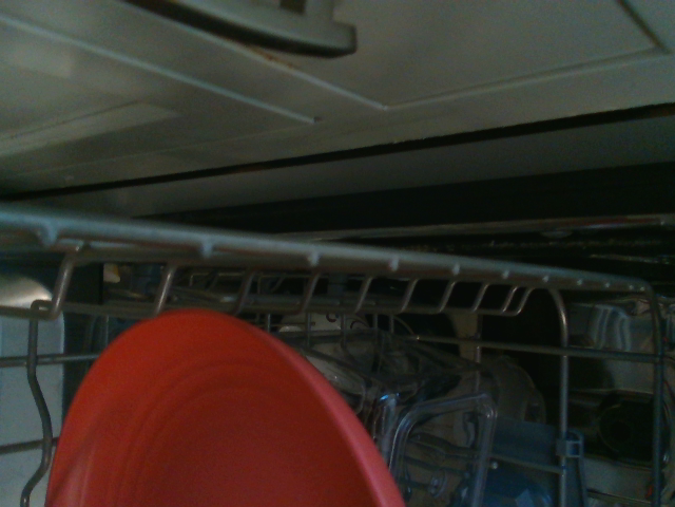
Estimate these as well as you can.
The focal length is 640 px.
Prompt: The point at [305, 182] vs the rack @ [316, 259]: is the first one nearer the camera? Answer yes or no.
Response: No

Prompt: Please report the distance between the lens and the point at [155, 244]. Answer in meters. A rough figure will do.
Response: Roughly 0.13 meters from the viewpoint.

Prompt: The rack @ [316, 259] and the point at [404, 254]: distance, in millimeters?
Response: I'd say 36 millimeters.

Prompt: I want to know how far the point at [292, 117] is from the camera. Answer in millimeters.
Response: Somewhere near 341 millimeters.

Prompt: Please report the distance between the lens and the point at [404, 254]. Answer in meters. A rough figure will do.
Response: I'd estimate 0.19 meters.

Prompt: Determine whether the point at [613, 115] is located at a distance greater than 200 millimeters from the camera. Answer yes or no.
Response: Yes

